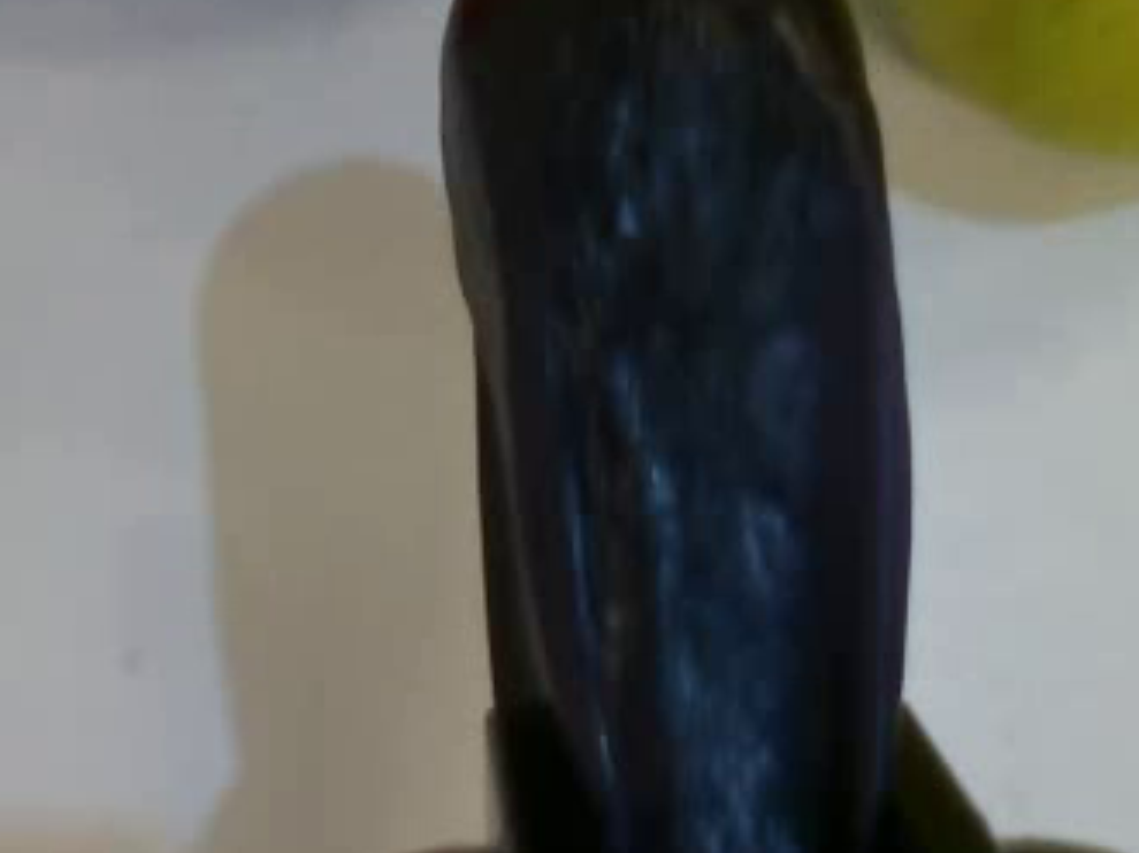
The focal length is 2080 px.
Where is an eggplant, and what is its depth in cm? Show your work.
Pixel: (657, 122)
Edges: (484, 442), (906, 398)
Size in pixels = √((906 - 484)² + (442 - 398)²) = 424 px
Actual size ≈ 3.2 cm
Depth = focal length × actual size / size in pixels = 2080 × 3.2 / 424 = 15.7 cm
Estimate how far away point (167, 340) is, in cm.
29.3
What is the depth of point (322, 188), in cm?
29.7
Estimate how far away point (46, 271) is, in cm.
29.4
